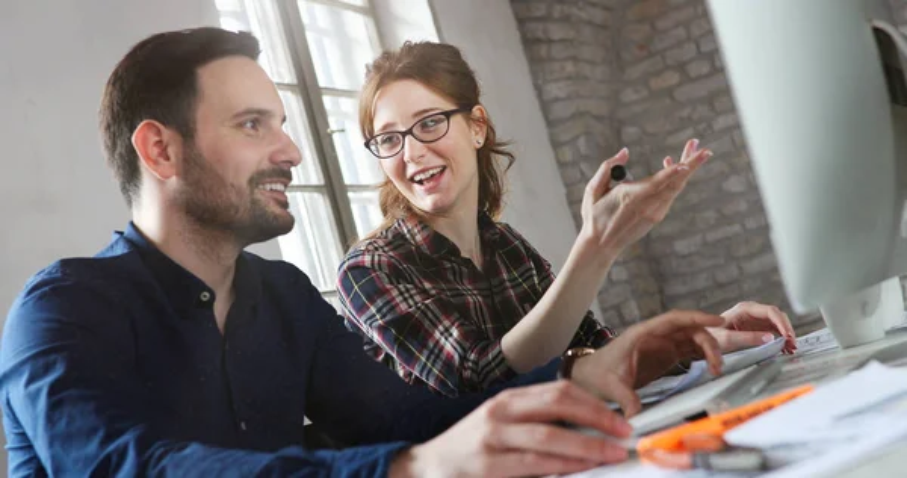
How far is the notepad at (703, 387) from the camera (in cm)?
80.2
